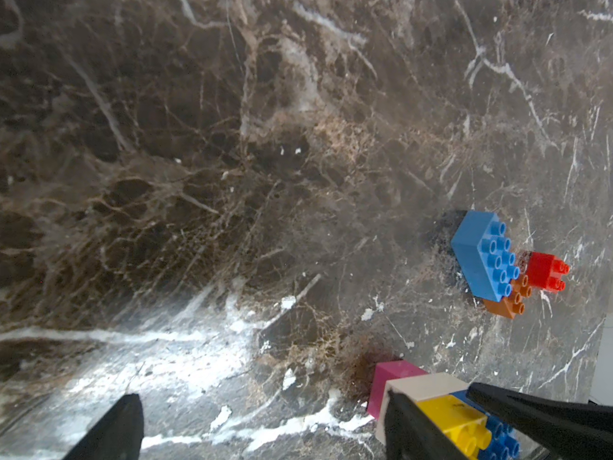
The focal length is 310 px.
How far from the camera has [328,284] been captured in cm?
17.5

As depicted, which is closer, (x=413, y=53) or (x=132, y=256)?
(x=132, y=256)

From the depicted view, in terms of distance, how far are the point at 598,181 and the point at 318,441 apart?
19.50 inches

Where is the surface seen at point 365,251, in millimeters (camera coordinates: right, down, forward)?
(33, 12, 191)

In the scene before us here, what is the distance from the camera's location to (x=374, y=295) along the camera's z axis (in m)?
0.202

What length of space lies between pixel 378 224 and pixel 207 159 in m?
0.112

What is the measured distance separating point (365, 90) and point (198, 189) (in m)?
0.107

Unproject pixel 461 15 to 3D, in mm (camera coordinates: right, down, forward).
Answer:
(100, -132, 226)

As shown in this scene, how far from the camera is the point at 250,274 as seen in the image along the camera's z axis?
0.466 ft

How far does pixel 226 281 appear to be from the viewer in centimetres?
13.5

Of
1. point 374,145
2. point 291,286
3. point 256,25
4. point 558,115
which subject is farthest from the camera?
point 558,115

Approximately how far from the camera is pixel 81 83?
93 mm

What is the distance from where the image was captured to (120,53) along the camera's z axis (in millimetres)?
99

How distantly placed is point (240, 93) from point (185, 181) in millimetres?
42

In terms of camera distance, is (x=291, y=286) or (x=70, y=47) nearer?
(x=70, y=47)

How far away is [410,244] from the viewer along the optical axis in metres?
0.220

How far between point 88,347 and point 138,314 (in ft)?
0.063

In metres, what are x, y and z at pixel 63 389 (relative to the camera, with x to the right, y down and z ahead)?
(-0.085, 0.052, 0.098)

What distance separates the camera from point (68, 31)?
0.294ft

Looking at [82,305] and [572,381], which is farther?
[572,381]

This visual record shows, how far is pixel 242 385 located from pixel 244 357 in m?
0.013

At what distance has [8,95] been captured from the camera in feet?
0.268

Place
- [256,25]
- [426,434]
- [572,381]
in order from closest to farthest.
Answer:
[426,434]
[256,25]
[572,381]
